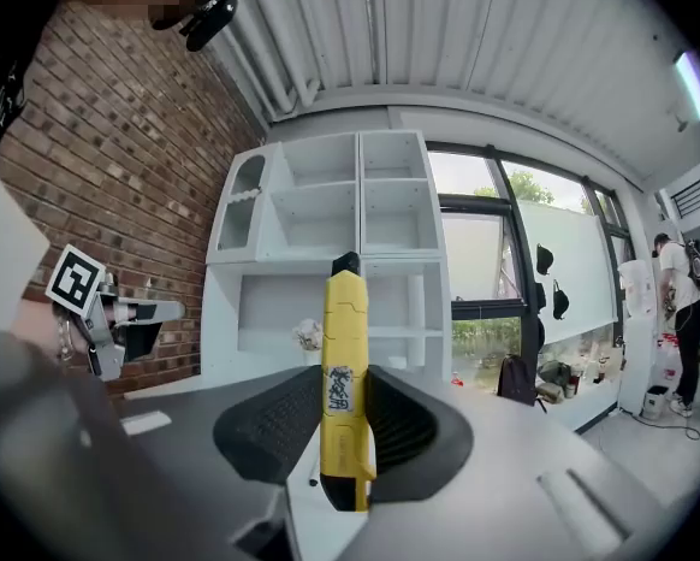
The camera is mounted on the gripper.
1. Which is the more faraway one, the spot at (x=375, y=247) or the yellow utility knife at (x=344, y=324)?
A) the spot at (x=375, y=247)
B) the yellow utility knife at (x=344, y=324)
A
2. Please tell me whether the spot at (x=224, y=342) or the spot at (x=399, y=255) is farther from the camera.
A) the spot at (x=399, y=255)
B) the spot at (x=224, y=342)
B
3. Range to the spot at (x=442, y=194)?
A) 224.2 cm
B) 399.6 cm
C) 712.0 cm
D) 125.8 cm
D
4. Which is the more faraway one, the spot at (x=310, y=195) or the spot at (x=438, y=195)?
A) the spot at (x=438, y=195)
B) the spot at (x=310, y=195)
A
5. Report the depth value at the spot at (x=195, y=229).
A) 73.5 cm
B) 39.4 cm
A
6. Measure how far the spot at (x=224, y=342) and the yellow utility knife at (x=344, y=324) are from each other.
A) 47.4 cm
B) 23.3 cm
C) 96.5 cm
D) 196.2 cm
C
